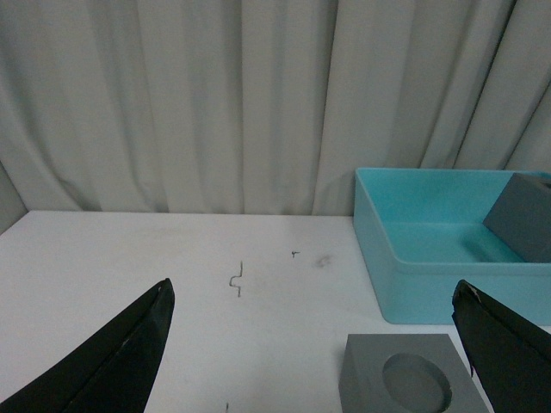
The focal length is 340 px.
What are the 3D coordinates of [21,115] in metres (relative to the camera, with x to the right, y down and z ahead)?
(-0.376, -0.142, 0.504)

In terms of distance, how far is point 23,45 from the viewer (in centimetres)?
45.6

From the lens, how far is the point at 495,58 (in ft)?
1.518

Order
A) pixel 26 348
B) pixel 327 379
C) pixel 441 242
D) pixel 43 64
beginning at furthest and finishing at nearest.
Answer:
pixel 441 242 → pixel 43 64 → pixel 26 348 → pixel 327 379

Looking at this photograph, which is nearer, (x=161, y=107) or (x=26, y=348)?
(x=26, y=348)

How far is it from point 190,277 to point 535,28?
552 mm

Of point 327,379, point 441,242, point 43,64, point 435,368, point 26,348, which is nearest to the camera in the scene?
point 435,368

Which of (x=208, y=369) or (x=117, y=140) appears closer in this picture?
(x=208, y=369)

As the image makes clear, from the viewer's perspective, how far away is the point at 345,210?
1.969ft

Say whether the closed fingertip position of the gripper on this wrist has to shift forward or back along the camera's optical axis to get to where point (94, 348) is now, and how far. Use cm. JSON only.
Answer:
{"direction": "back", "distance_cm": 3.1}

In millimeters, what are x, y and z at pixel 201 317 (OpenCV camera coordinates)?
(-90, 129, 417)

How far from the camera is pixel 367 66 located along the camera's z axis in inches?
17.88

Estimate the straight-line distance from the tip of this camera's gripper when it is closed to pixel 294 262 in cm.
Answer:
40.7

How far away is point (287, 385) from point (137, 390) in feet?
0.976

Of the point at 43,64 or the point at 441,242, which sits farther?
the point at 441,242

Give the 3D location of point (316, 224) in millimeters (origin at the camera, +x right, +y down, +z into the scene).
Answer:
(71, 22, 590)

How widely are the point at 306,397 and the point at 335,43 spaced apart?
415 mm

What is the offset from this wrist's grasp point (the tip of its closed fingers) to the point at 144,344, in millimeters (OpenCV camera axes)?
(-40, 11, -20)

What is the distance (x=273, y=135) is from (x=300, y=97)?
0.068 meters

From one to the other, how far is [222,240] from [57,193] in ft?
1.006

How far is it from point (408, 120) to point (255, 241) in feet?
0.980

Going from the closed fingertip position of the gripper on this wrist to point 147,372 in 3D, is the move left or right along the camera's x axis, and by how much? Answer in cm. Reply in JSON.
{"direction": "left", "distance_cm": 4.1}

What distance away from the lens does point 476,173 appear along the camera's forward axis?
0.545 m

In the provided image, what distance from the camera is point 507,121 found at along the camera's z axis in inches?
19.78

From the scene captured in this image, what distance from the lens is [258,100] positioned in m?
0.482

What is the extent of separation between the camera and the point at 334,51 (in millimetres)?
445

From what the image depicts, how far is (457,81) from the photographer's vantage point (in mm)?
468
